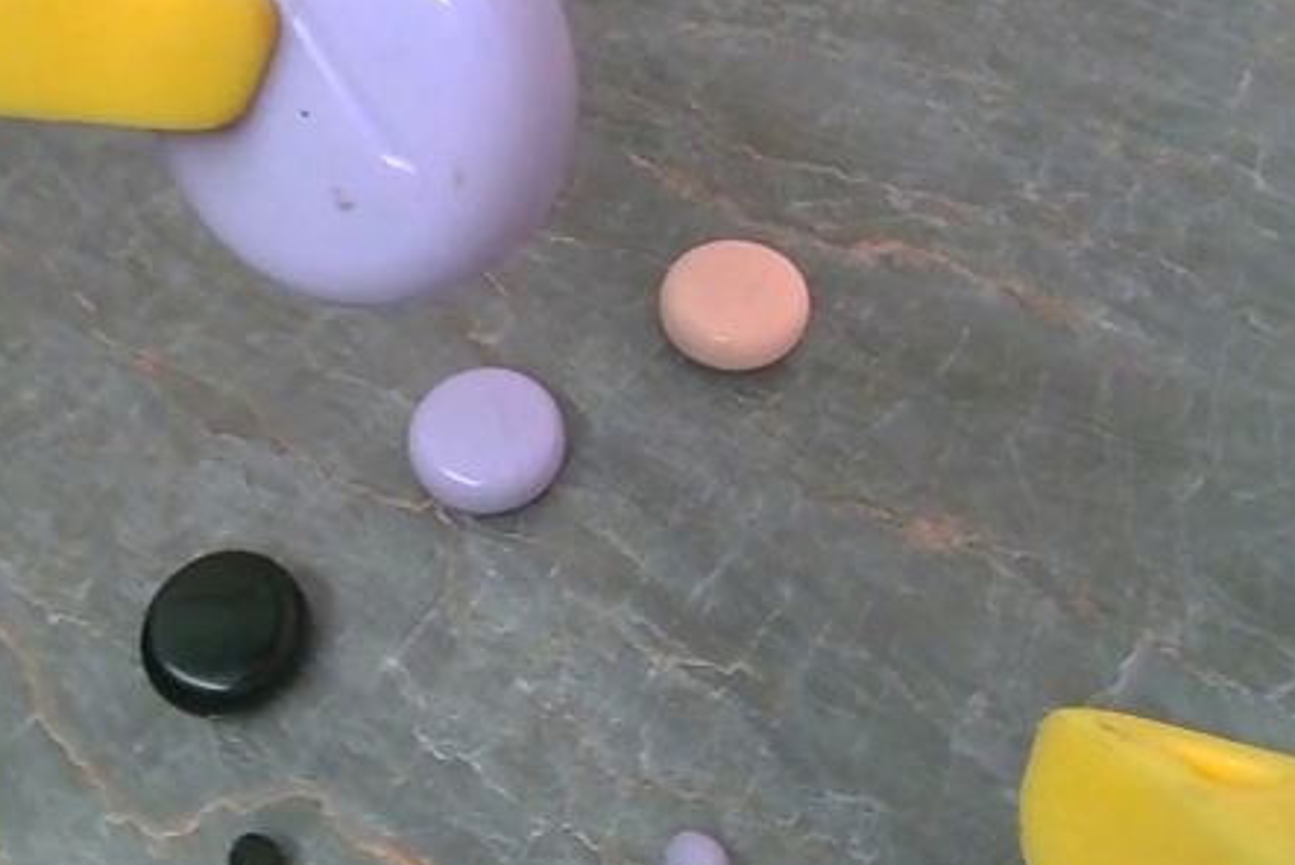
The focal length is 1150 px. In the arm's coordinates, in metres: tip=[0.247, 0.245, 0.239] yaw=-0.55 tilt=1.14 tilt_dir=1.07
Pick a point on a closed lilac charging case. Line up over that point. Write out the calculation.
Closed lilac charging case: pixel (394, 65)
Spot straight below the gripper: below the picture
Error right in the picture ≈ -0.007 m
Error up in the picture ≈ 0.060 m
Picture right, in the arm's axes = (cos(yaw), sin(yaw)) = (cos(-0.55), sin(-0.55)) = (0.853, -0.523)
Picture up, in the arm's axes = (-sin(yaw), cos(yaw)) = (0.523, 0.853)
Move = error right * picture right + error up * picture up = -0.007 * (0.853, -0.523) + 0.060 * (0.523, 0.853) = (0.025, 0.055) m
New position = tip + move = (0.247, 0.245) + (0.025, 0.055) = (0.272, 0.300) m
Length of the move = sqrt(0.025^2 + 0.055^2) = 0.060 m
Lined up before moving (within 0.02 m)? 0.060 >= 0.02, so no
